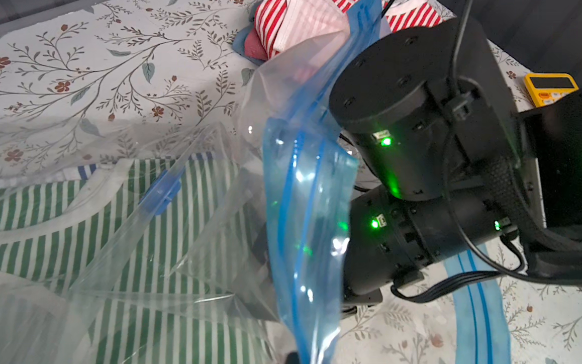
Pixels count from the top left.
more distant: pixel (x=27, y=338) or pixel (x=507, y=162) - pixel (x=27, y=338)
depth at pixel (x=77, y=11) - 446 mm
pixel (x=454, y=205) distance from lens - 171 mm
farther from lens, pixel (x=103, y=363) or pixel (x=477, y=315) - pixel (x=477, y=315)
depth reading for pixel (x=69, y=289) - 284 mm
